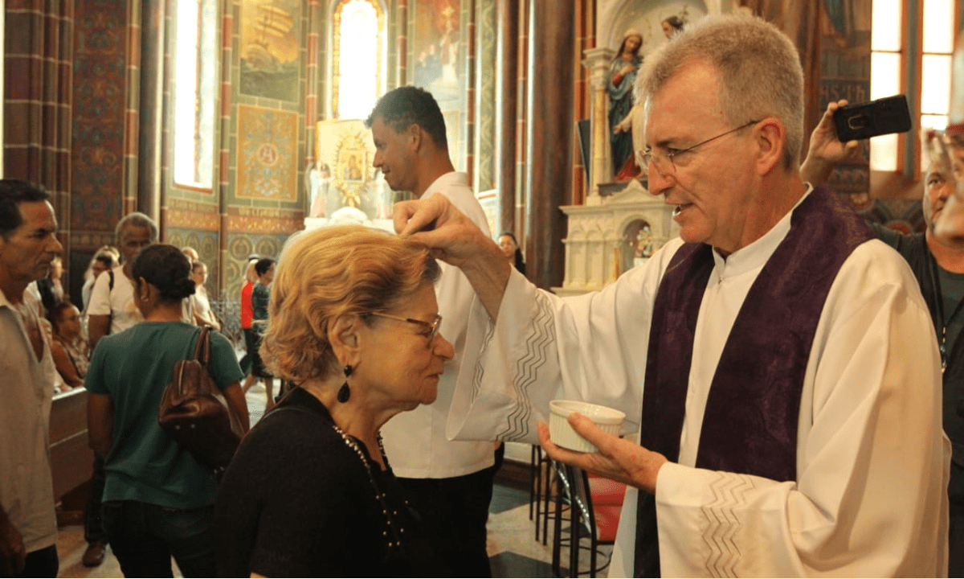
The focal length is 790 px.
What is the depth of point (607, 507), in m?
3.646
